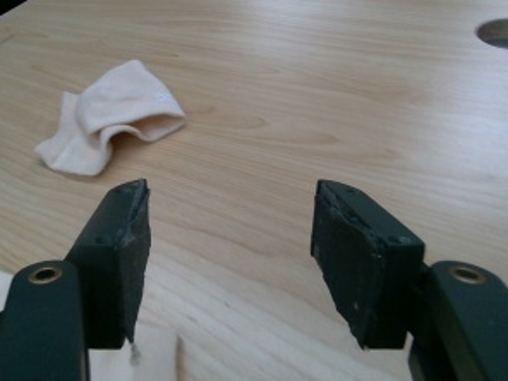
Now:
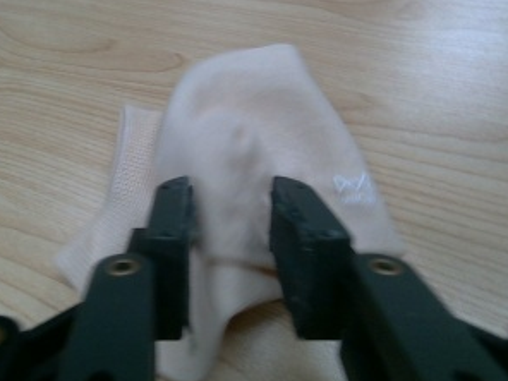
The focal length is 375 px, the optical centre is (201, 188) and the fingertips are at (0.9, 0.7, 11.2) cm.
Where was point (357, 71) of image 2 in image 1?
[384, 134]
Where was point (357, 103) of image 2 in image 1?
[385, 154]
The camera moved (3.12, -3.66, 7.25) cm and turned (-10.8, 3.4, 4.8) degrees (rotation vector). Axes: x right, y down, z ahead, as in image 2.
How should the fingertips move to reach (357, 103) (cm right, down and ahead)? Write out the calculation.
In image 1: (385, 154)
Lens distortion: small
Without the rotation = (385, 154) rotated by (10.8, -3.4, -4.8) degrees = (358, 68)
Shift in y = 68 - 103 = -35 px
Pixels from centre = 68 - 188 = -120 px
Depth = (focal length · move down - pixels from centre · move ahead) / shift = (375 · (-3.66) - (-120) · 7.25) / (-35) = (-1372.5 - (-870)) / (-35) = -502.5 / (-35) = 14.4 cm
Right of the camera = (x - centre x) · depth / focal length = (357 - 201) · 14.4 / 375 = 6.0 cm
Down from the camera = (y - centre y) · depth / focal length = (103 - 188) · 14.4 / 375 = -3.3 cm
From the fingertips = (right, down, depth) - fingertips = (6.0, -3.3, 14.4) - (0.9, 0.7, 11.2) = (5.1, -4.0, 3.2) cm
Is that point where the fingertips would close? no
